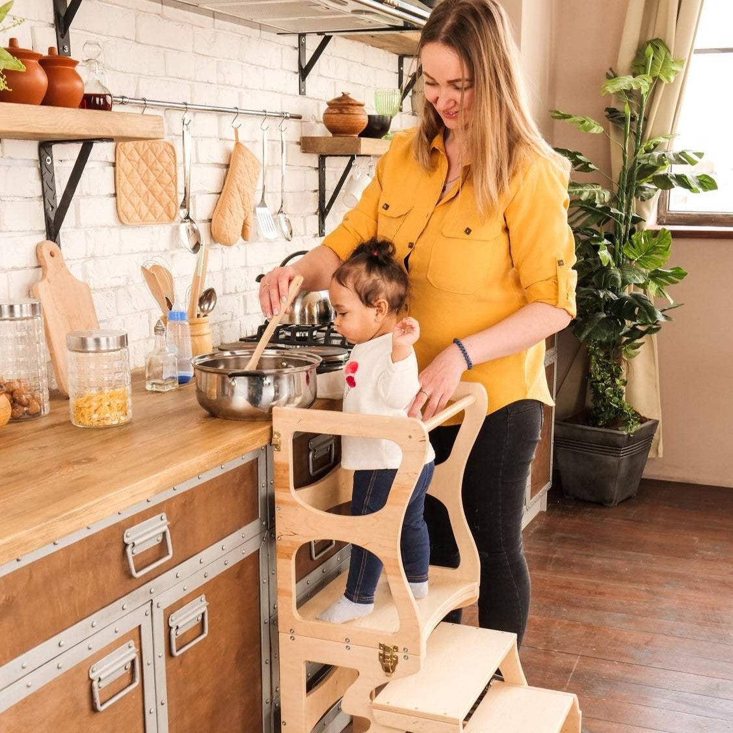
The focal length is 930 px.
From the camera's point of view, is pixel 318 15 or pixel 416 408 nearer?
pixel 416 408

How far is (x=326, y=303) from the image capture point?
2.70m

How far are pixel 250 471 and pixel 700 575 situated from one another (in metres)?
2.19

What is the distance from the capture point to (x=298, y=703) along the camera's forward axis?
1.88 m

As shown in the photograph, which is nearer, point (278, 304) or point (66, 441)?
point (66, 441)

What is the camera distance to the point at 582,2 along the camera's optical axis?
171 inches

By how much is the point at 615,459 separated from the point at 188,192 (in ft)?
7.87

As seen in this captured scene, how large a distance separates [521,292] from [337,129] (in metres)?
1.21

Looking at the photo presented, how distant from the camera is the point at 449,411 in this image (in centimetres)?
182

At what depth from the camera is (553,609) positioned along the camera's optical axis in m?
3.08

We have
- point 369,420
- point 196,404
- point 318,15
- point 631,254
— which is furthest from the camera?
point 631,254

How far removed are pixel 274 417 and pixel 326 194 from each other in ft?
5.28

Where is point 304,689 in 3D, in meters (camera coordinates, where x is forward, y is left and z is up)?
(1.89, 0.13, -0.66)

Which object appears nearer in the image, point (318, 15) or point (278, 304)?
point (278, 304)

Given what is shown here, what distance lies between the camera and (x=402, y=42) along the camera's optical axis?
10.7 feet

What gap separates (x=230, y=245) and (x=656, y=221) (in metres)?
2.51

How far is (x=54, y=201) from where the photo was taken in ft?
6.79

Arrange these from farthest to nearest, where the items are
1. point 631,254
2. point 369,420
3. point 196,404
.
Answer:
point 631,254 → point 196,404 → point 369,420

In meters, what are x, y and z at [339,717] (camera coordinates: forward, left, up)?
(2.31, 0.07, -0.87)

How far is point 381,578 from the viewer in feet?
6.94

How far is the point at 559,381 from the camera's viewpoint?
4613 mm

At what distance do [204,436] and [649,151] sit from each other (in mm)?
3021

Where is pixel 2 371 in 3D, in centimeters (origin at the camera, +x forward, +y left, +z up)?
(185, 73, -1)
